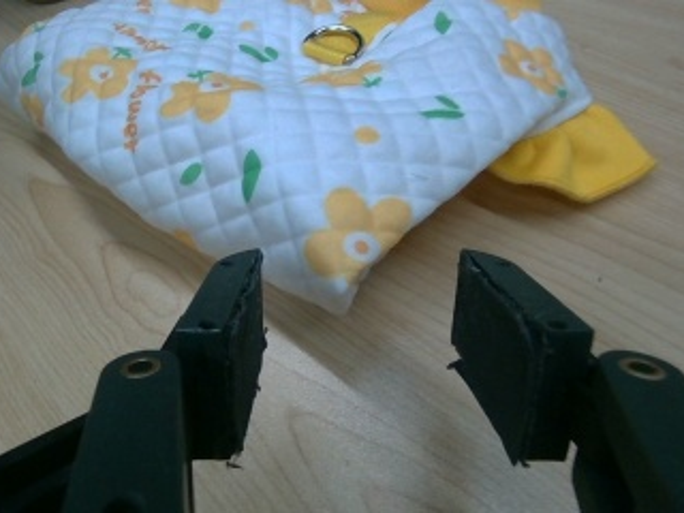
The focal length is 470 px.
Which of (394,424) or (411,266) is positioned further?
(411,266)

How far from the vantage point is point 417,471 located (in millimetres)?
122

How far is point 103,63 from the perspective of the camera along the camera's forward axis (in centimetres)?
16.0

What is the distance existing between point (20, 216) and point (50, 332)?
6.1cm

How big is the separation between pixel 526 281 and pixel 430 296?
6.7cm

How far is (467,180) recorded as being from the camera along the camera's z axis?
5.57 inches

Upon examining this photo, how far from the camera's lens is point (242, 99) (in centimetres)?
13.9

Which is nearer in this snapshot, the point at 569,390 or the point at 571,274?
the point at 569,390

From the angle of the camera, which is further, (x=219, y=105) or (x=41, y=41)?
(x=41, y=41)

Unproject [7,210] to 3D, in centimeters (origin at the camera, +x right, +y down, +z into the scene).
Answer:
(-13.7, -1.9, 18.3)

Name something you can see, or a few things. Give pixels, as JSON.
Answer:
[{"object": "small metal ring", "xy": [334, 43]}]

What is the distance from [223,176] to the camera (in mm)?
135

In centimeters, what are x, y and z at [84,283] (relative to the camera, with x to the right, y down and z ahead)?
(-9.2, 1.0, 16.1)

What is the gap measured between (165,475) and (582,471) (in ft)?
0.188

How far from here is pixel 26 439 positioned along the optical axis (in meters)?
0.129

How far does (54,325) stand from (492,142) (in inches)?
6.08

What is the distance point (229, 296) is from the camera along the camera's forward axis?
0.080 metres

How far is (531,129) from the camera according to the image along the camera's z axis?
0.519ft
